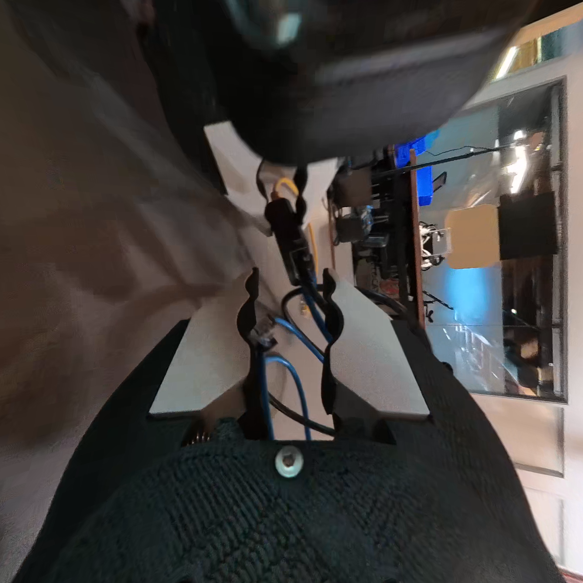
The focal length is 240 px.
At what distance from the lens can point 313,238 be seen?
1.184ft

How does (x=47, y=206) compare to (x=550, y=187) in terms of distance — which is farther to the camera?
(x=550, y=187)

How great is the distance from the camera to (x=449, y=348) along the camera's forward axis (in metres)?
3.483

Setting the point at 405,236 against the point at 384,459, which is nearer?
the point at 384,459

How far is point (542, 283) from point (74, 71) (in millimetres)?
4267

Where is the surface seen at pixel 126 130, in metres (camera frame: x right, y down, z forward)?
(-0.086, -0.084, 0.127)

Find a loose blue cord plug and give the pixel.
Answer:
[264,331]

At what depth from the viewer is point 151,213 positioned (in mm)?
137

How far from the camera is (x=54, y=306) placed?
9.8 centimetres

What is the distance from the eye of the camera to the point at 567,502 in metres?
3.044

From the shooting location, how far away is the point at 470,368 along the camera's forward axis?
11.146 feet

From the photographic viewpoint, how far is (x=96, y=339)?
4.33 inches

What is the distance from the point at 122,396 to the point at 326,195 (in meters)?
0.433

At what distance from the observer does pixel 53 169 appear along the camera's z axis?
0.100 meters

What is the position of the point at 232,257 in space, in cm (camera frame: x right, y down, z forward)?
(-4.8, -2.7, 19.8)

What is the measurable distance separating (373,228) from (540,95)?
7.432 feet

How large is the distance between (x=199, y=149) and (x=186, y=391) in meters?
0.107

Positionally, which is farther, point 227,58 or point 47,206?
point 47,206
